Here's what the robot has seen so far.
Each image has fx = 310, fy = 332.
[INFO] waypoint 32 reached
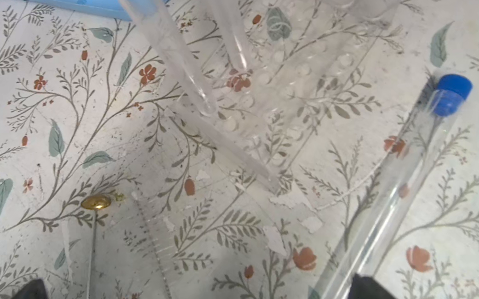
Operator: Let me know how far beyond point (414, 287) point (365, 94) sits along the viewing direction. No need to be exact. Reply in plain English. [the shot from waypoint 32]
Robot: Along the optical axis, point (365, 94) is offset behind point (414, 287) by 1 inch.
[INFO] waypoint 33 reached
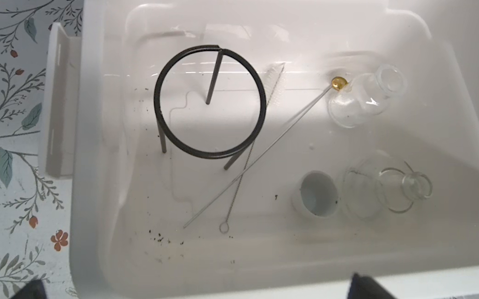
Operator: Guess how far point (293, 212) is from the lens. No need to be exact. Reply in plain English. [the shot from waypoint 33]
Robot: Measured from the camera, point (293, 212) is 14 inches away.
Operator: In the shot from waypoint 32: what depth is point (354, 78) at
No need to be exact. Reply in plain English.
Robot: The z-distance from the camera to point (354, 78) is 8 inches.
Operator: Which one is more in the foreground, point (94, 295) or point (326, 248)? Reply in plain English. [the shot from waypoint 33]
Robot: Of point (326, 248) and point (94, 295), the one nearer the lens is point (94, 295).
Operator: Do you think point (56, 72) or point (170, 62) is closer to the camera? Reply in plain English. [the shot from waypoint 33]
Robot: Weighing point (56, 72) against point (170, 62) for camera distance, the nearer is point (56, 72).
